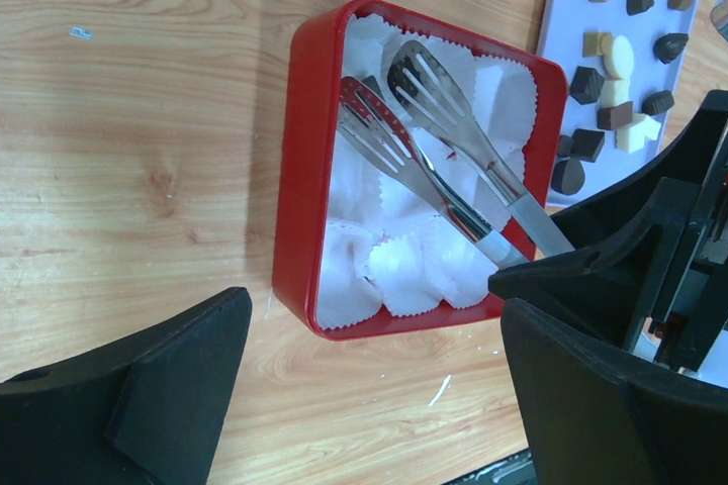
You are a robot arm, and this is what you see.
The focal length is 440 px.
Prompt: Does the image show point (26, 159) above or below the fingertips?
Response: Above.

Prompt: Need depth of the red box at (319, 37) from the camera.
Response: Approx. 0.220 metres.

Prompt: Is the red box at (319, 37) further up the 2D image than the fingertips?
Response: Yes.

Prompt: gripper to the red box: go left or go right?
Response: Left.

